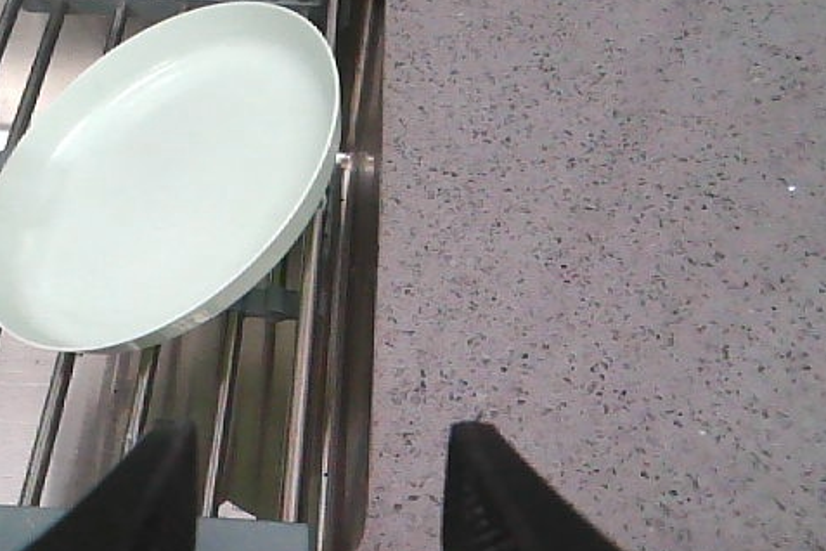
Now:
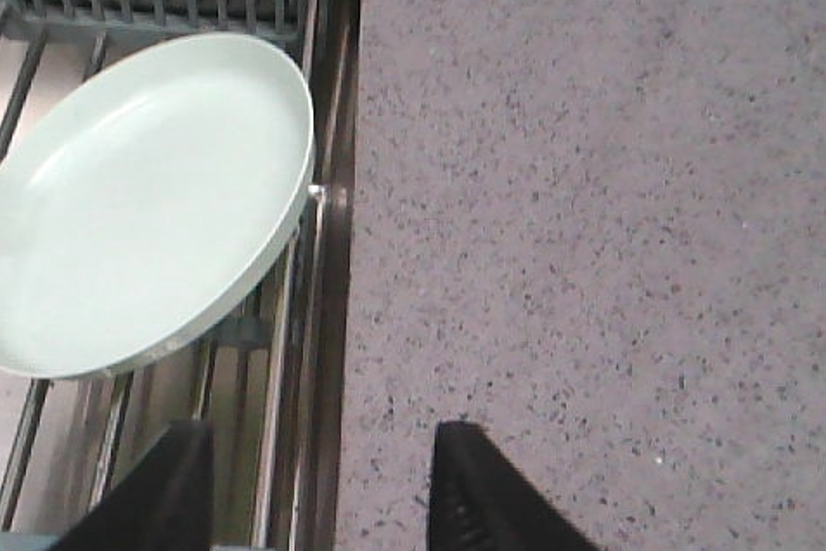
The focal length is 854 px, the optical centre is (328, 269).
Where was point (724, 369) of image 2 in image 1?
[771, 338]
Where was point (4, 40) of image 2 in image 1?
[23, 12]
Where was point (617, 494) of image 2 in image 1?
[658, 467]
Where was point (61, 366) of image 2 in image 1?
[86, 340]
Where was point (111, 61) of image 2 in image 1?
[131, 32]
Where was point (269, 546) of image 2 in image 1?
[299, 519]
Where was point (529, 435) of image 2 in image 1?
[565, 408]
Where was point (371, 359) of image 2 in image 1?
[401, 331]
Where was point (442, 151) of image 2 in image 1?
[472, 118]
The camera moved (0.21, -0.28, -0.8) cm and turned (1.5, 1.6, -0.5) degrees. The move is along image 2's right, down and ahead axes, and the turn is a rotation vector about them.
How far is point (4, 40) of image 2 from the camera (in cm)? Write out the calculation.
In image 1: (23, 12)
Lens distortion: small
Corrected for the turn = (23, 12) rotated by (-1.5, -1.6, 0.5) degrees = (0, 31)
Parallax in y = 31 - 40 = -9 px, too small to triangulate
Estimated depth ~ 50.3 cm
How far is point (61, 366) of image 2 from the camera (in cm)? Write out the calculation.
In image 1: (86, 340)
Lens distortion: small
Corrected for the turn = (86, 340) rotated by (-1.5, -1.6, 0.5) degrees = (59, 361)
Parallax in y = 361 - 366 = -5 px, too small to triangulate
Estimated depth ~ 35.1 cm
